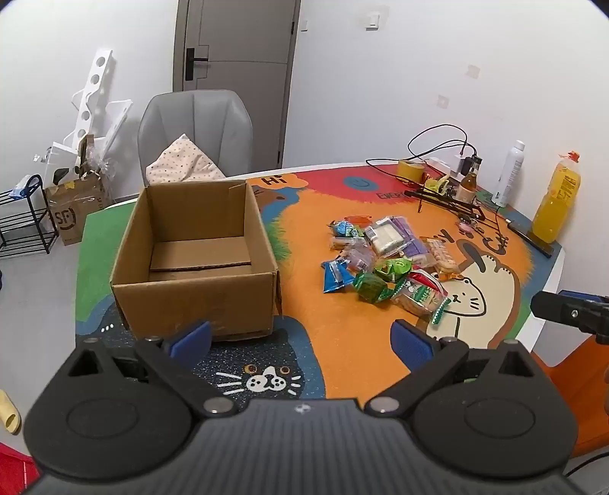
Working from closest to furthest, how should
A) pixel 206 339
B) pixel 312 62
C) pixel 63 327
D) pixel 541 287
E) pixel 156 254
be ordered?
pixel 206 339, pixel 156 254, pixel 541 287, pixel 63 327, pixel 312 62

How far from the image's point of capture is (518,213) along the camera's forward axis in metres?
0.773

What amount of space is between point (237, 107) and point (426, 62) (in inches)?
33.52

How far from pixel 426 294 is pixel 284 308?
0.196 m

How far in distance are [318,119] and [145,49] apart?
129.7 centimetres

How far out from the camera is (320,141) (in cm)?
179.7

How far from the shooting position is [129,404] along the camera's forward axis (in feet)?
0.163

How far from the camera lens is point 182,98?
0.986m

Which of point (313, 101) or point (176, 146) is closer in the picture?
point (176, 146)

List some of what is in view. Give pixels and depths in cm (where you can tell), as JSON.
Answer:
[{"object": "open cardboard box", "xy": [194, 259], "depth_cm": 39.1}, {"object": "grey chair", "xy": [194, 133], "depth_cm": 105.9}, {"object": "colourful cat mat", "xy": [343, 343], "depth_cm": 31.9}, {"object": "yellow bottle", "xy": [556, 206]}]

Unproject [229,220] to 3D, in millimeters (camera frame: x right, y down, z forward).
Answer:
(-110, -53, 425)

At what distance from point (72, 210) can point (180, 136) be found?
1.006m

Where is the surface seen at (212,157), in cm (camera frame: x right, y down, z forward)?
(-37.7, -41.5, 112.1)

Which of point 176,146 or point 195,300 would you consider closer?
point 195,300

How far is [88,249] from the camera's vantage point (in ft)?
1.259

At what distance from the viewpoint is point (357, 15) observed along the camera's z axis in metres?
1.146

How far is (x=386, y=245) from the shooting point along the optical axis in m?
0.446

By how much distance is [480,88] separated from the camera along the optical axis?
2.575 feet
